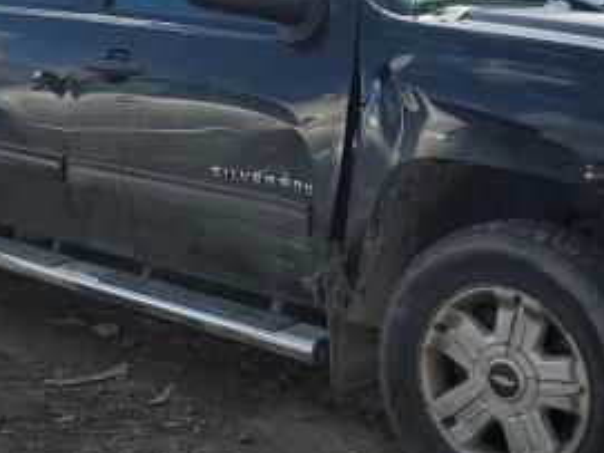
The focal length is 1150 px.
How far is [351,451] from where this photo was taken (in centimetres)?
384

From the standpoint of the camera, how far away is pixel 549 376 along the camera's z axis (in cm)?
317

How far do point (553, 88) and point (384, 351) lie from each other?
97 centimetres

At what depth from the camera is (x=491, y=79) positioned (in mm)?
3201

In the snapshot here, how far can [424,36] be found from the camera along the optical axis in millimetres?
3385

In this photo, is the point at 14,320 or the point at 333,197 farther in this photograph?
the point at 14,320

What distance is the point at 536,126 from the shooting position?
310 centimetres

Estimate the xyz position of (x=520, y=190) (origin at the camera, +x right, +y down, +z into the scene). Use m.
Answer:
(0.66, -0.11, 3.45)

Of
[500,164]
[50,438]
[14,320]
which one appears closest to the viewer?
[500,164]

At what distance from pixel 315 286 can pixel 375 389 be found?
0.86m

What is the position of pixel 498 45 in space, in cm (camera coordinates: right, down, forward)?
(56, -51, 322)

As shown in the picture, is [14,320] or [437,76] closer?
[437,76]

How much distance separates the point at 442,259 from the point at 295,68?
2.63 feet

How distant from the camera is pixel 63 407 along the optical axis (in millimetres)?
4176

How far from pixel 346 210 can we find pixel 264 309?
0.66 m

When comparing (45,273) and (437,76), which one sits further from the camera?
(45,273)

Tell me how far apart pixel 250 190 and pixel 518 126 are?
103 centimetres

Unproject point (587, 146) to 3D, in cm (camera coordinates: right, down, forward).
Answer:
(75, -21, 300)

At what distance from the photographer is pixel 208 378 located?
14.8 ft

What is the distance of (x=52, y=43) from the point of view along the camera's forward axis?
4384 millimetres

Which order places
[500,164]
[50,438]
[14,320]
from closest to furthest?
[500,164] → [50,438] → [14,320]

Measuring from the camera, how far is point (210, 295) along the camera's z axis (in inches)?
165

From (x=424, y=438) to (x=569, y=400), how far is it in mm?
496
